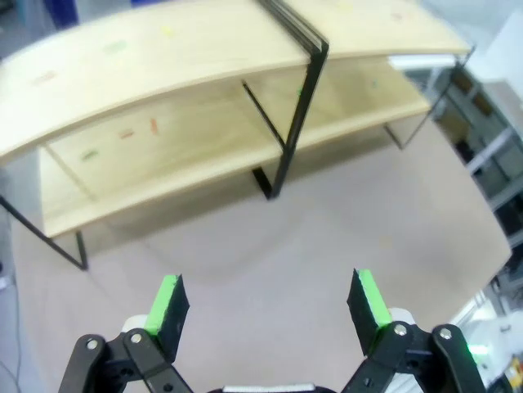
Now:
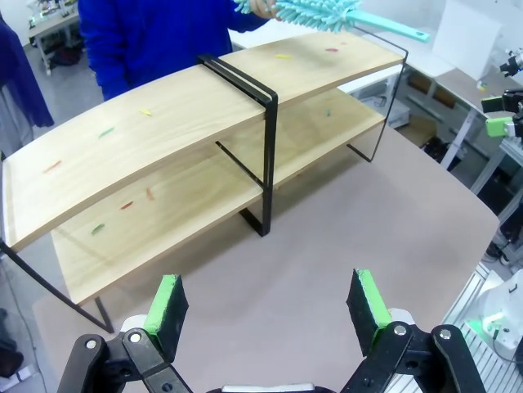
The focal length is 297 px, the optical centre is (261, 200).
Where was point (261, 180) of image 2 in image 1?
[284, 139]
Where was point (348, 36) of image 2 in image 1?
[418, 8]
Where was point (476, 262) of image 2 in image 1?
[478, 287]
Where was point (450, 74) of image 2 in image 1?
[498, 84]
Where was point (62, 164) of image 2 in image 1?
[56, 77]
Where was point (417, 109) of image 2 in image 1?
[452, 107]
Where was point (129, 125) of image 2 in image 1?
[144, 43]
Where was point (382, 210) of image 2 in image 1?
[402, 204]
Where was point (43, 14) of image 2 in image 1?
out of view
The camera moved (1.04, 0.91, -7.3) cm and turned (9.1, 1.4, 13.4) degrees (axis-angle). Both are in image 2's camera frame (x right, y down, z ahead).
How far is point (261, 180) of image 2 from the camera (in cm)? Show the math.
Same point in image 1: (284, 139)
Lens distortion: small
Corrected for the turn = (284, 139) rotated by (-9.1, -1.4, -13.4) degrees = (267, 184)
Disparity in x = 267 - 261 = 6 px, too small to triangulate
Estimated depth ≈ 56.9 cm
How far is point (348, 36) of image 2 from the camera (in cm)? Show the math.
Same point in image 1: (418, 8)
Lens distortion: too large to triangulate
Estimated depth ≈ 61.8 cm
